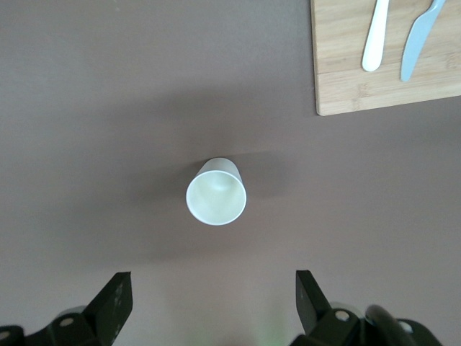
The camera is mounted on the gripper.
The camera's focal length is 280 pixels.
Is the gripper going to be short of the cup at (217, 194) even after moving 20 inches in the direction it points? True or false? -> False.
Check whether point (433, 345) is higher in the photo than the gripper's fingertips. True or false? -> False.
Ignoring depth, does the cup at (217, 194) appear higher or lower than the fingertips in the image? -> Higher.
